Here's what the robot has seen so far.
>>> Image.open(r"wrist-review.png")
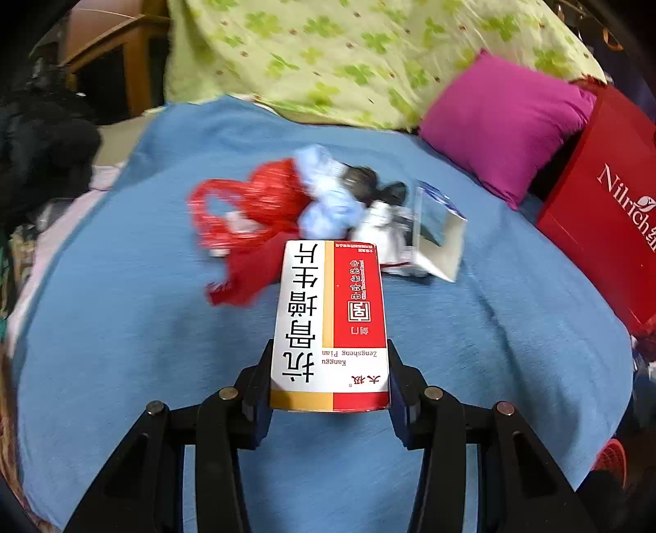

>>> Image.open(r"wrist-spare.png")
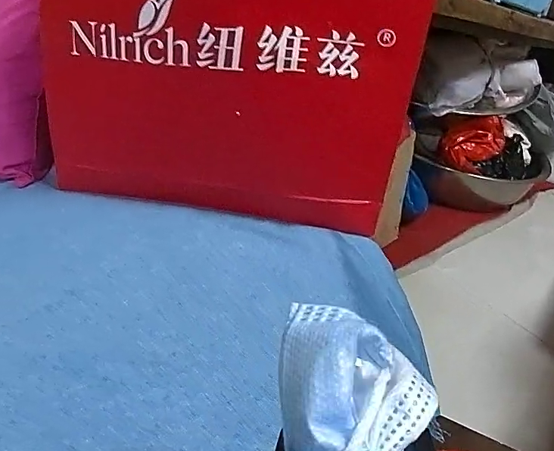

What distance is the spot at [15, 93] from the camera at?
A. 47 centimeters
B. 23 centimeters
A
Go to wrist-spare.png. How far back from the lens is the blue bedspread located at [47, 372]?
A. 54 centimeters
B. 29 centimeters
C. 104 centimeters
B
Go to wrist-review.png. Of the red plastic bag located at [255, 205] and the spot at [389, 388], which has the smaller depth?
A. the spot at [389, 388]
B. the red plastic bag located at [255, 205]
A
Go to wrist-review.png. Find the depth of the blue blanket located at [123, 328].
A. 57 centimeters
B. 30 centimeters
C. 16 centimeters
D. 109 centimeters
C
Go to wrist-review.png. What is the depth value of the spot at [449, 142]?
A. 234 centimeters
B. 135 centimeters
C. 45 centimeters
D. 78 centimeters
C
